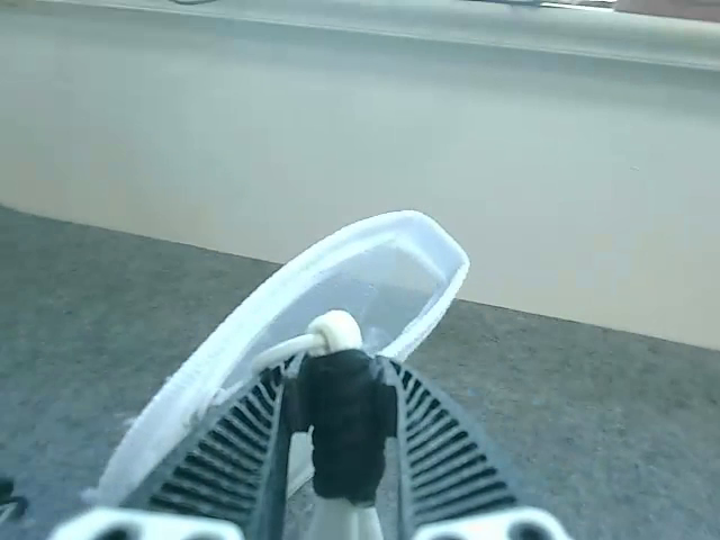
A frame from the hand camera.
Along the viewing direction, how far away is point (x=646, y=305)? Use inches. It's 19.3 in away.
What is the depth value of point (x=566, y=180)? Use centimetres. It's roughly 46.5 cm from the lens.
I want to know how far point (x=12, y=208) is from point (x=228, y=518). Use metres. approx 0.630 m
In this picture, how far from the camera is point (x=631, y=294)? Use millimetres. Maybe 491 mm.
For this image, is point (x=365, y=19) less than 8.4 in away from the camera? nope
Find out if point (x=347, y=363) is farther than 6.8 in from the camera nope
